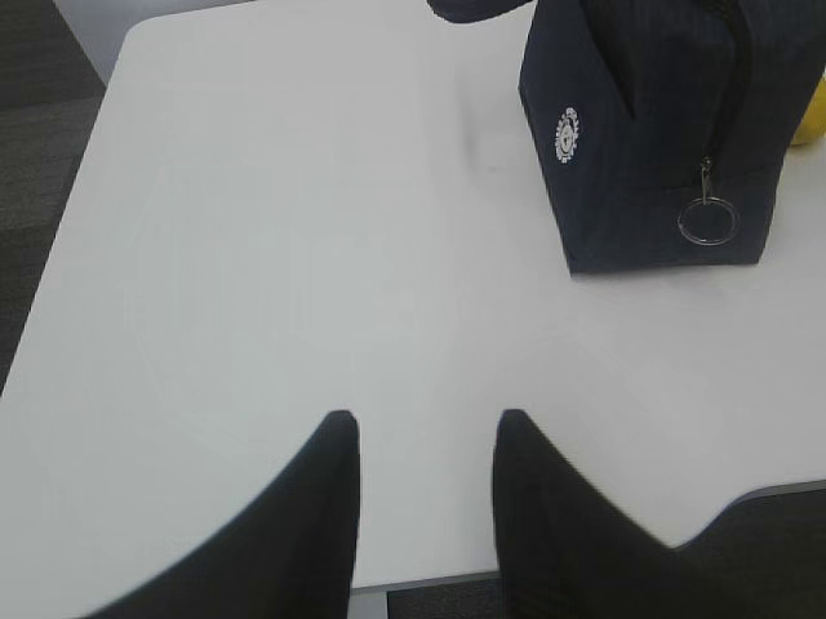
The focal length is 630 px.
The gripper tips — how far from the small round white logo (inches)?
10.4

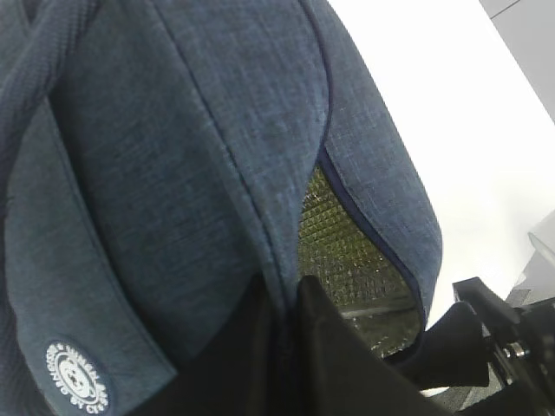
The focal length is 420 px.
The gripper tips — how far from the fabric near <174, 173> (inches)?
1.9

